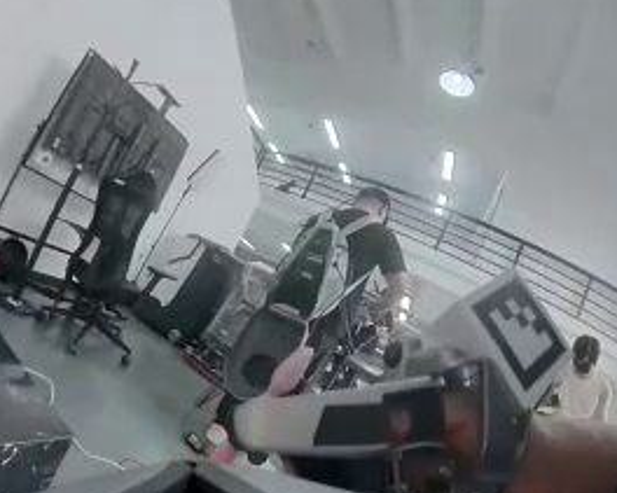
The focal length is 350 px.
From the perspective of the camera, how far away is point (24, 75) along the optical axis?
162.5 cm

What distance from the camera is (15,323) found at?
1.45 m

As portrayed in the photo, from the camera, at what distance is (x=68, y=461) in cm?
86.7

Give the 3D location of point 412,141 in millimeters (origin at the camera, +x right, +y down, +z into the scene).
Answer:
(2199, -2159, 7594)

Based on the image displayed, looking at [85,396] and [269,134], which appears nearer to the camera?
[85,396]

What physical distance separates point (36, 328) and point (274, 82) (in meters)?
6.93

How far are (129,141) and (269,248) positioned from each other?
458.5cm

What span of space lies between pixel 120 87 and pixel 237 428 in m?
2.50

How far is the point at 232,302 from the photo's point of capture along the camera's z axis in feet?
9.48

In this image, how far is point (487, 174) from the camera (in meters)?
7.59

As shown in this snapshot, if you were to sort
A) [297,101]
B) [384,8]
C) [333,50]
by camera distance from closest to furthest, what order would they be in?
[384,8] < [333,50] < [297,101]

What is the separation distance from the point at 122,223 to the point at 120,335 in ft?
3.19

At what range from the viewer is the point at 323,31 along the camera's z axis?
6217 millimetres

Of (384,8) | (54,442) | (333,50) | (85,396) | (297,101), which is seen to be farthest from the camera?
(297,101)

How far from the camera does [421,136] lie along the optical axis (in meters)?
7.42

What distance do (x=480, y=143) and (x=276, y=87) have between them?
165.21 inches

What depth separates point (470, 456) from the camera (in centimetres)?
15.9

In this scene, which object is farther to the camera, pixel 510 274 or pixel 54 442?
pixel 54 442

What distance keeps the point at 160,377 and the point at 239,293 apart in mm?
1022

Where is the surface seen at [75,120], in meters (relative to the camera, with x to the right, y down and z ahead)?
(-1.371, -0.837, 1.813)

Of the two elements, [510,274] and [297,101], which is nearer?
[510,274]

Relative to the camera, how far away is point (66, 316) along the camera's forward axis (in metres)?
1.89

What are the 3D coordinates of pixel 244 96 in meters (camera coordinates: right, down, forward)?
(-0.643, -1.688, 3.832)
